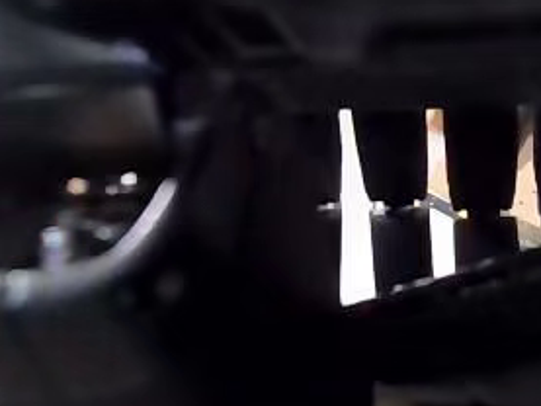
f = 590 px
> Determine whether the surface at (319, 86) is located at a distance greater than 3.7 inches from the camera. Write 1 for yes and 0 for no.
0
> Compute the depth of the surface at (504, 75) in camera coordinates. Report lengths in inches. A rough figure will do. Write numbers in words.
Two inches
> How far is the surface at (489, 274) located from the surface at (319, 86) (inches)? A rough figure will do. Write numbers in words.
One inch
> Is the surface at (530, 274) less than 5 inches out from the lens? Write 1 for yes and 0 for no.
1
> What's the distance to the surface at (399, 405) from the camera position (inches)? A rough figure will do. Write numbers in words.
Three inches
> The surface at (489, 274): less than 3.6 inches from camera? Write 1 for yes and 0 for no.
1
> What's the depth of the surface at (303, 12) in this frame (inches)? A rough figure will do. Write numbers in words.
Two inches
